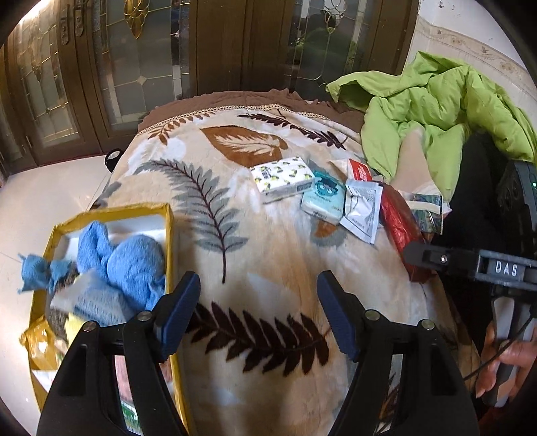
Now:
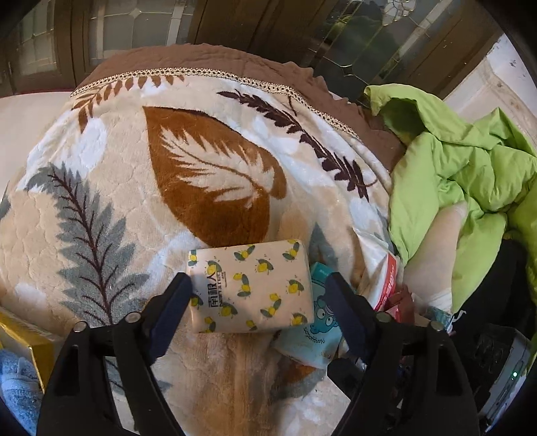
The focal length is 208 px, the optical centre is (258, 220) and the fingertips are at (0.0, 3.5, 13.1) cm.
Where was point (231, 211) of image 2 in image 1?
[263, 157]
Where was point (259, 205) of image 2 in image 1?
[275, 152]
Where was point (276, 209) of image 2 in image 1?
[284, 153]
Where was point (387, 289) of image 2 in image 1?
[360, 174]
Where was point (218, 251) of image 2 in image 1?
[261, 164]
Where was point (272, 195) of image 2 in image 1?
[281, 148]
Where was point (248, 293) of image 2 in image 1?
[281, 171]
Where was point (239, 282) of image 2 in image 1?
[276, 168]
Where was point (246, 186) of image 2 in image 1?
[267, 147]
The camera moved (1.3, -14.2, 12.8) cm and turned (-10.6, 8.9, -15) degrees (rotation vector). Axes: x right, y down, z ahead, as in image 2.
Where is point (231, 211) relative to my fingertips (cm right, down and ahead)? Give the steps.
In image 1: (263, 157)
Lens distortion: small
Without the rotation = (263, 157) rotated by (10.6, -8.9, 15) degrees = (253, 112)
Parallax in y = 112 - 211 = -99 px
Pixels from centre = 112 - 220 = -108 px
Depth = (focal length × move down - pixels from centre × move ahead) / parallax = (208 × (-14.2) - (-108) × 12.8) / (-99) = (-2953.6 - (-1382.4)) / (-99) = -1571.2 / (-99) = 15.9 cm
Right of the camera = (x - centre x) × depth / focal length = (231 - 258) × 15.9 / 208 = -2.1 cm
Down from the camera = (y - centre y) × depth / focal length = (211 - 220) × 15.9 / 208 = -0.7 cm
From the fingertips = (right, down, depth) - fingertips = (-2.1, -0.7, 15.9) - (0.0, 3.5, 13.1) = (-2.1, -4.2, 2.8) cm
Is that point where the fingertips would close? no
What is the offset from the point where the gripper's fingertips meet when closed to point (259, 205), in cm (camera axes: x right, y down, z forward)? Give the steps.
In image 1: (275, 152)
Lens distortion: small
Without the rotation = (275, 152) rotated by (10.6, -8.9, 15) degrees = (267, 110)
Parallax in y = 110 - 205 = -95 px
Pixels from centre = 110 - 220 = -110 px
Depth = (focal length × move down - pixels from centre × move ahead) / parallax = (208 × (-14.2) - (-110) × 12.8) / (-95) = (-2953.6 - (-1408)) / (-95) = -1545.6 / (-95) = 16.3 cm
Right of the camera = (x - centre x) × depth / focal length = (259 - 258) × 16.3 / 208 = 0.1 cm
Down from the camera = (y - centre y) × depth / focal length = (205 - 220) × 16.3 / 208 = -1.2 cm
From the fingertips = (right, down, depth) - fingertips = (0.1, -1.2, 16.3) - (0.0, 3.5, 13.1) = (0.1, -4.7, 3.2) cm
Is that point where the fingertips would close? no
